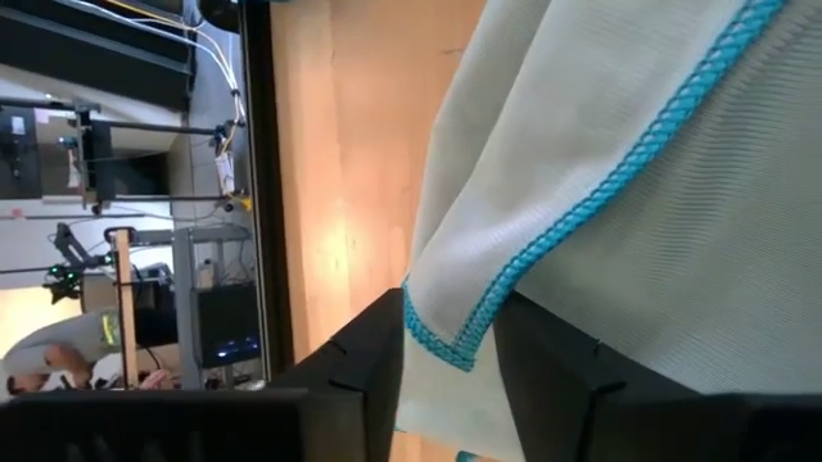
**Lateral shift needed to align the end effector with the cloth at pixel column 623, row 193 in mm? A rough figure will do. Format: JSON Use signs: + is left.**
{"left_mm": -42}

